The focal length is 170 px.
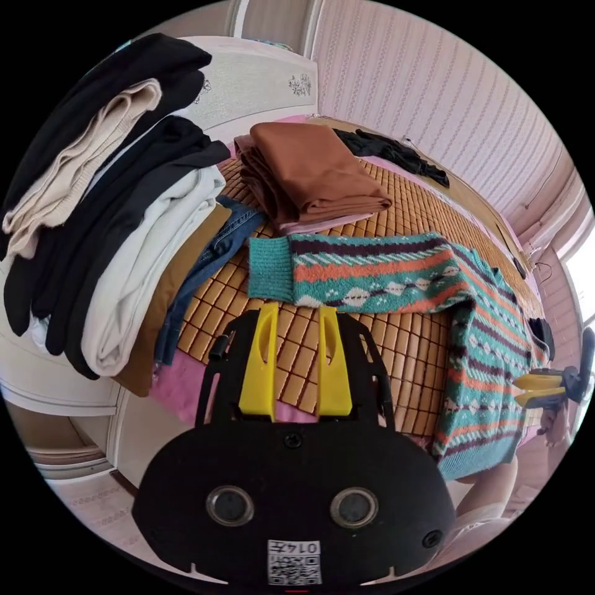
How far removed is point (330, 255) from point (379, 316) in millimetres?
168

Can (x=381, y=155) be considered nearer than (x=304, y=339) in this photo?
No

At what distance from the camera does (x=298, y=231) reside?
1.229 feet

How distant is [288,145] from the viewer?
1.076 feet

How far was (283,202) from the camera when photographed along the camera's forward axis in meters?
0.329

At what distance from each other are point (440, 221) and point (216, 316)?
85.6 cm

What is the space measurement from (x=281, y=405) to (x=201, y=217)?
0.349 meters

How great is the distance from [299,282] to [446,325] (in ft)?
1.262

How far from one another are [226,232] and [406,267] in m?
0.425

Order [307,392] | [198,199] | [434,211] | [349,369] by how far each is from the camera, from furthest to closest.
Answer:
[434,211] > [307,392] > [198,199] > [349,369]

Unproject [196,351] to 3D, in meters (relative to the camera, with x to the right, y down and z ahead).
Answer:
(-0.198, 0.092, 0.296)

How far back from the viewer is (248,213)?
338 mm

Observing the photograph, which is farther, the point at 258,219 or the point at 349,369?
the point at 258,219

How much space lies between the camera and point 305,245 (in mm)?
360

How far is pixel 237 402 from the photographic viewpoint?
6.2cm

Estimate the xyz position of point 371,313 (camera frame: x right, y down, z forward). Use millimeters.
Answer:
(152, 21, 352)

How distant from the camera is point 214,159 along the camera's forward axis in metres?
0.183

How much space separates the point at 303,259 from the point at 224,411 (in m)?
0.330

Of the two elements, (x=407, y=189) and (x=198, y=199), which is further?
(x=407, y=189)

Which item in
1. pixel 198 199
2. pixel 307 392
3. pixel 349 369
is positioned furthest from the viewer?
pixel 307 392

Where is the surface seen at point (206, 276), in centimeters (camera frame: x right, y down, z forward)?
(-18.1, -5.3, 30.8)

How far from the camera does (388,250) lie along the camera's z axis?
404 mm

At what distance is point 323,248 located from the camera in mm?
371
